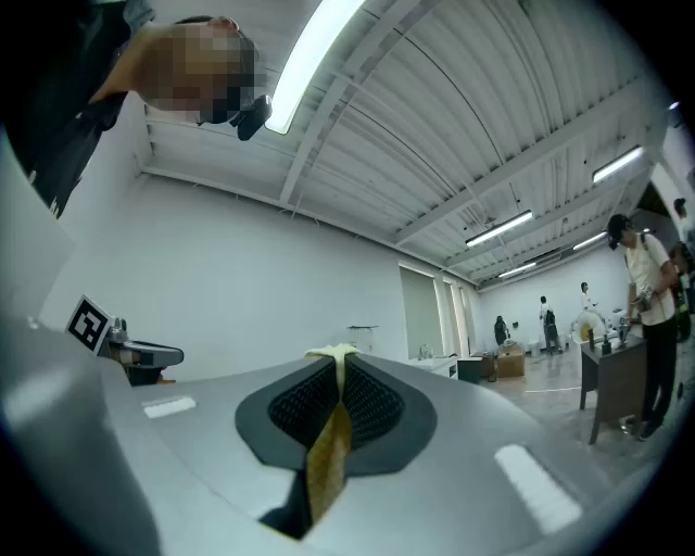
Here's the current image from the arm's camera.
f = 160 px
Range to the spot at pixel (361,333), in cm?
165.4 cm

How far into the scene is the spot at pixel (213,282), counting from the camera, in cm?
133.7 cm

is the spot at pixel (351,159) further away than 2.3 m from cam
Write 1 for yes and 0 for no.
0

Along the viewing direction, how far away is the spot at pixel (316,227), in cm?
221.1 cm

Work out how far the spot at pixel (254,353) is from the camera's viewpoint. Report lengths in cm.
133.8 cm

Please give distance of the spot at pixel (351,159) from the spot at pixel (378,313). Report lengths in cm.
194.8 cm

